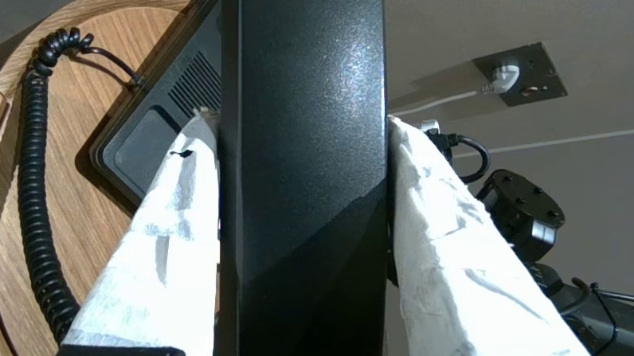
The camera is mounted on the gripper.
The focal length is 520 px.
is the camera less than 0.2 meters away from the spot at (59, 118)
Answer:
no
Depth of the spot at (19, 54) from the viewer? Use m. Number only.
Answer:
0.328
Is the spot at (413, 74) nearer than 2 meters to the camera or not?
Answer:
yes
